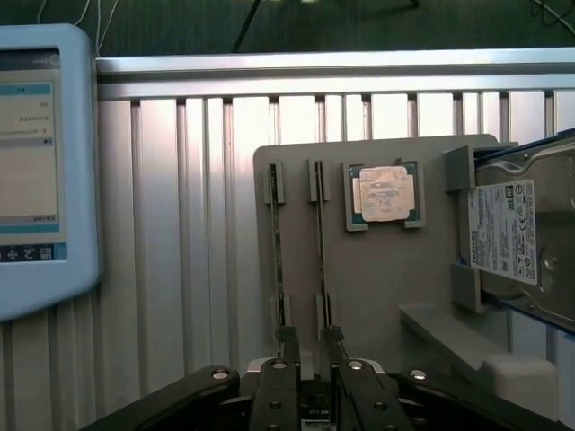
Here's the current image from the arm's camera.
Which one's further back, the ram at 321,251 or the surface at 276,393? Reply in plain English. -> The ram at 321,251 sits farther back.
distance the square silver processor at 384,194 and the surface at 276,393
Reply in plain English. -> That's roughly 221 mm.
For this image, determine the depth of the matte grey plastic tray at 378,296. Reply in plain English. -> I'd estimate 299 mm.
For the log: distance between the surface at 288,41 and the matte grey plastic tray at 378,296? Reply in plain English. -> Roughly 1060 mm.
